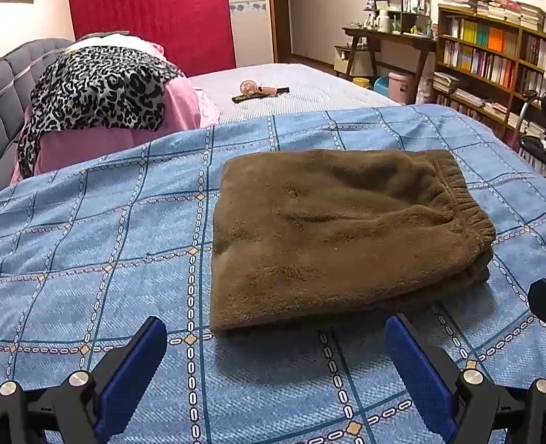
3D distance between the blue checked bedspread at (60, 256) and the brown pants at (340, 238) (cm) = 40.6
the brown pants at (340, 238) depth (cm) = 27.2
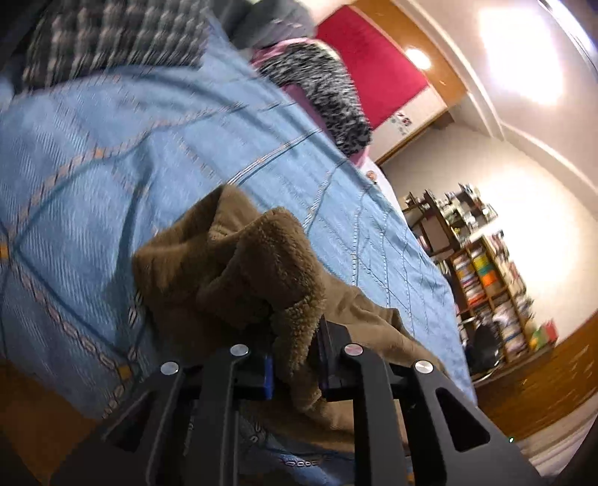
3D distance between the brown pants at (239, 273) and the blue patterned bedspread at (112, 150) (cm) = 19.7
the blue patterned bedspread at (112, 150) depth (cm) = 15.6
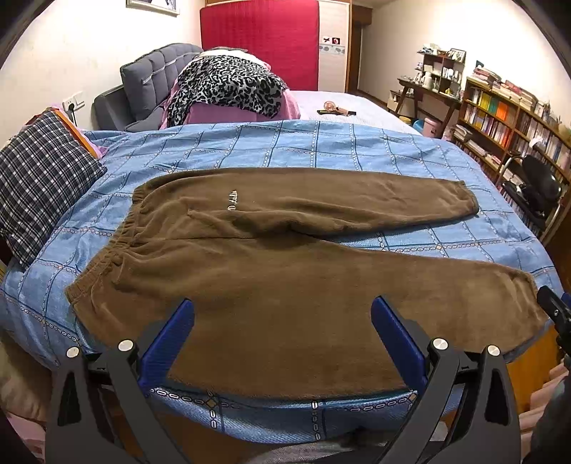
3D distance between the pants at (285, 285) and pixel (160, 129) (cm) = 124.6
the pants at (285, 285) depth (cm) = 29.4
